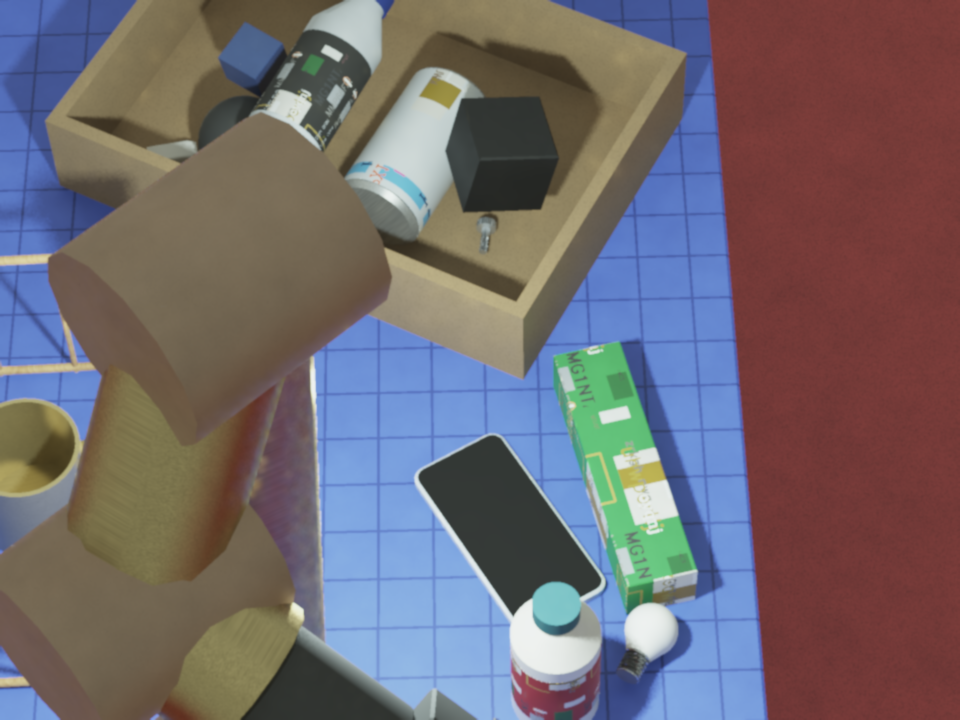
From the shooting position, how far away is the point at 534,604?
1723 mm

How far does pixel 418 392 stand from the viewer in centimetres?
195.9

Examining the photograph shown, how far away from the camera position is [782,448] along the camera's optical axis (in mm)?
2900

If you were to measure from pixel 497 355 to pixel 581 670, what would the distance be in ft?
0.952

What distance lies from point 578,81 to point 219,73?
0.884ft

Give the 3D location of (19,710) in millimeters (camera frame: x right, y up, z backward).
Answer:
(-298, -227, -1826)

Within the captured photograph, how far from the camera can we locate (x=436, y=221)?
2.037 m

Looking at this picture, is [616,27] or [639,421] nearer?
[639,421]

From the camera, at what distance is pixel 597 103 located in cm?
209.6

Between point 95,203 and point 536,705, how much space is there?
0.534 meters

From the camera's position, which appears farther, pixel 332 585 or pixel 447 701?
pixel 332 585

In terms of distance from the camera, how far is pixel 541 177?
1.960m

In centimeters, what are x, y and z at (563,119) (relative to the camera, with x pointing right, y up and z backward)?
(6.2, 17.8, -208.8)

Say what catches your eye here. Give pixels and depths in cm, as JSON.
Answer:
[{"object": "cube", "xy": [501, 154], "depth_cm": 193.5}, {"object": "bulb", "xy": [646, 639], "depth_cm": 181.5}]

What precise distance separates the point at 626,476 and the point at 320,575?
0.433 metres

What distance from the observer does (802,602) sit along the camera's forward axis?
9.183 feet

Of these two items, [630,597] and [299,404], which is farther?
[630,597]

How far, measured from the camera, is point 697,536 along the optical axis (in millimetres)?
1890
